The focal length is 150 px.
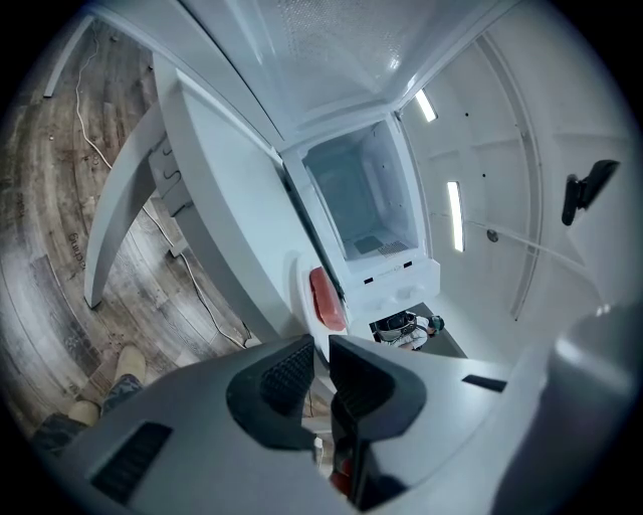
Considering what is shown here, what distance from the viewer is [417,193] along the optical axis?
261 millimetres

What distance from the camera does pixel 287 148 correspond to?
0.717 ft

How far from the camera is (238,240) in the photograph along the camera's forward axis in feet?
0.274

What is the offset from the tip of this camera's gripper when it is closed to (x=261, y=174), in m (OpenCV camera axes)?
(-0.077, -0.154, 0.050)

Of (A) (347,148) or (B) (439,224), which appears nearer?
(A) (347,148)

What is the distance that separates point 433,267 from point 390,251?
109 mm

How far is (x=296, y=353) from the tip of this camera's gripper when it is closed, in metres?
0.036

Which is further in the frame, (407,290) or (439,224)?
(439,224)

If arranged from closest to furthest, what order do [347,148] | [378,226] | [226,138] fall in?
1. [226,138]
2. [347,148]
3. [378,226]

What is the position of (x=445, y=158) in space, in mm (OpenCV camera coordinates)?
(2666, -2144, 2310)

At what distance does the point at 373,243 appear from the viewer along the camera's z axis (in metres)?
0.425

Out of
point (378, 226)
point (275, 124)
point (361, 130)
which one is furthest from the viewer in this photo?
point (378, 226)

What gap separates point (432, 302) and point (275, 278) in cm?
366.9

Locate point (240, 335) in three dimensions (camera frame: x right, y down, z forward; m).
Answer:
(-0.508, 0.488, 0.844)

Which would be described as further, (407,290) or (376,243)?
(376,243)

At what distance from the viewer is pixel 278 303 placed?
0.326ft

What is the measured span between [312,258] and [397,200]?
291mm

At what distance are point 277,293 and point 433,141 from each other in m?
4.268

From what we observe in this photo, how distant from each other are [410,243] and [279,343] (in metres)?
0.361

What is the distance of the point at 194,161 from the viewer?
0.211 ft

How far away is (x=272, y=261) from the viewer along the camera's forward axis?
0.114 m

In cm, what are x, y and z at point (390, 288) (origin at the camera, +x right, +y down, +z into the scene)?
(16.0, 6.6, 32.3)

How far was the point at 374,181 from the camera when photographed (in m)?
0.437

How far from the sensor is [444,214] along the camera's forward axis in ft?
9.937

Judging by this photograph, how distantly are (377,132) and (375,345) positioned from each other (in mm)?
368

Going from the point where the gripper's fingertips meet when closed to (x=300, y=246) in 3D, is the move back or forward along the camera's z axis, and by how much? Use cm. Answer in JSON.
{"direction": "forward", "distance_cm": 9.2}

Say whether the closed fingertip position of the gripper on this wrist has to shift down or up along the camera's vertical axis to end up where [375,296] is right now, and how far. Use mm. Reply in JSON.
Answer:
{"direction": "down", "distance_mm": 31}
